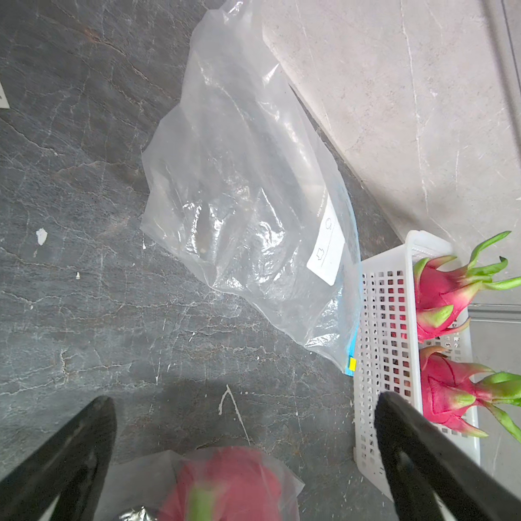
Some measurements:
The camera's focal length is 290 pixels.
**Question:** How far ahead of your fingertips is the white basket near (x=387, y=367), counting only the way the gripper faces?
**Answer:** Around 0.215m

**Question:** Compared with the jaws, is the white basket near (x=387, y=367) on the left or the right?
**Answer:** Right

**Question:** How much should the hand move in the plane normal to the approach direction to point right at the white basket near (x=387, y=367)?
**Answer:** Right by 0.187m, down by 0.217m

